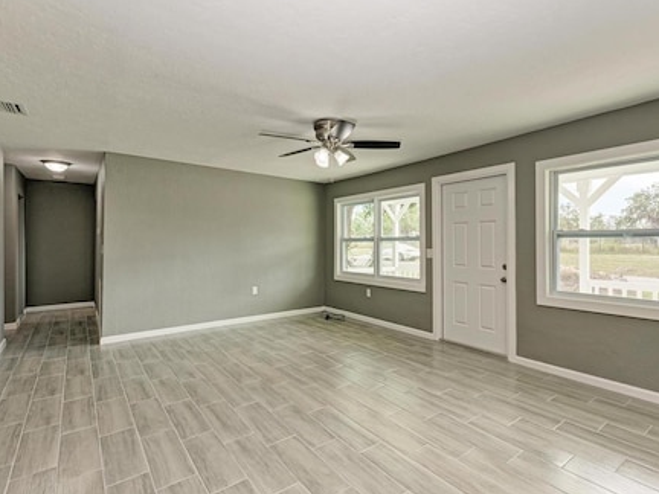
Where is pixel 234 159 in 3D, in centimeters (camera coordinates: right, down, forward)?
(-127, -121, 493)

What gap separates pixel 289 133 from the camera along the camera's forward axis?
373cm

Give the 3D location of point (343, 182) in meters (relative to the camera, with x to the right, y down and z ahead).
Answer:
(0.29, -1.16, 6.28)

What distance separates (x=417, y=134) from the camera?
12.2 feet

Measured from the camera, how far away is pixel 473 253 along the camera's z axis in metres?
4.27

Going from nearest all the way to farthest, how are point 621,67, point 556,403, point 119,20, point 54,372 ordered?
point 119,20
point 621,67
point 556,403
point 54,372

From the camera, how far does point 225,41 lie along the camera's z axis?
6.67ft

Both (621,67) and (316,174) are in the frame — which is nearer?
(621,67)

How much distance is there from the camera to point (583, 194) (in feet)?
10.7

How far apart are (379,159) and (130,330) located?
3958mm

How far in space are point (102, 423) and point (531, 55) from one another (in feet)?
12.4

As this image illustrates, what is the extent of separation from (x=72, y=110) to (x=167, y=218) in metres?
2.07

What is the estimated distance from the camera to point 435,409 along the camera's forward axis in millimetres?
2743

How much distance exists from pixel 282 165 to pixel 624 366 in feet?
14.8

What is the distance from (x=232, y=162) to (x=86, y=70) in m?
2.67

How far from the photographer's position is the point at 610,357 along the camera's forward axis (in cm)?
298

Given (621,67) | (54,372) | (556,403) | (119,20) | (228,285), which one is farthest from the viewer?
(228,285)

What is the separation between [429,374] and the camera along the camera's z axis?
136 inches

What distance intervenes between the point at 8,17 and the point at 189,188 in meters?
3.42

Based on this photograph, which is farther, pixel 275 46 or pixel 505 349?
pixel 505 349

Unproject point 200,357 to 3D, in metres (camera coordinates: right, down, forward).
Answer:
(-1.41, 1.22, 4.11)

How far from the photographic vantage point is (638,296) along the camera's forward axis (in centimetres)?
289
